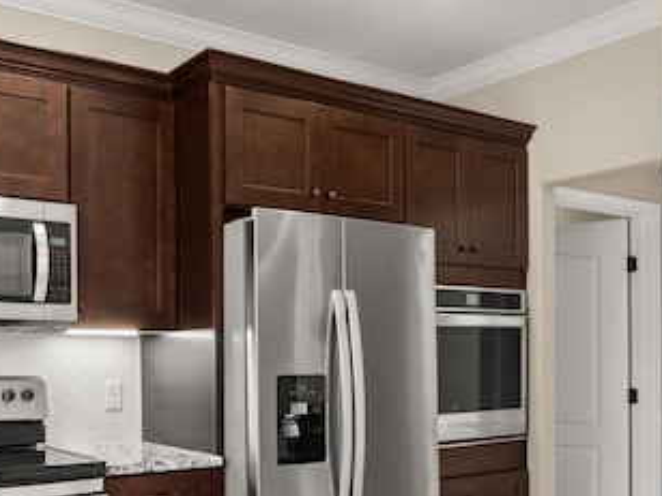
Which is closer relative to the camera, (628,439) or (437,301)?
(437,301)

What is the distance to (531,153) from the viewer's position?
15.3ft

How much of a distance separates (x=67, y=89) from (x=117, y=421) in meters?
1.41

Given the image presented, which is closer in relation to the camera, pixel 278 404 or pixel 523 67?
pixel 278 404

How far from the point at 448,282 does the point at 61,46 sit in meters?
2.10

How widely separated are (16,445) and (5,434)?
0.21 ft

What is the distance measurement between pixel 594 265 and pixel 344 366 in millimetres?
2956

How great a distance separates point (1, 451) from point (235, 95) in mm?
1685

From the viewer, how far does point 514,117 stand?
475 cm

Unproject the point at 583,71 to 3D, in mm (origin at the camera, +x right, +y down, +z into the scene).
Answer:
(1202, -838, 4469)

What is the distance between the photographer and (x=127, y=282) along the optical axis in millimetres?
3358

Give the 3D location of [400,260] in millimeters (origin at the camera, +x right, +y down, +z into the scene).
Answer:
(281, 61, 3627)

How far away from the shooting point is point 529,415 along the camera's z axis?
14.7 ft

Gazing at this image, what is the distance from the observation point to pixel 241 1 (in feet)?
12.7

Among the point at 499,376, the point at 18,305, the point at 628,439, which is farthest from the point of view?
the point at 628,439

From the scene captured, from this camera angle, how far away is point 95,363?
3528 millimetres

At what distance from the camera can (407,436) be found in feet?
11.7

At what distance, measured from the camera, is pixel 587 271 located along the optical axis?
5.81 metres

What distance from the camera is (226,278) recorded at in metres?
3.28

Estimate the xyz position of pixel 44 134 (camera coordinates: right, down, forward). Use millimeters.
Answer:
(-1098, -438, 3187)

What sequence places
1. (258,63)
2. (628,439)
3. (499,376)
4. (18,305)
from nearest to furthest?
(18,305) → (258,63) → (499,376) → (628,439)

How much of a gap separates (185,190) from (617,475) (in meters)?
3.56

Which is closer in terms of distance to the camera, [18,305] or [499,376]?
[18,305]
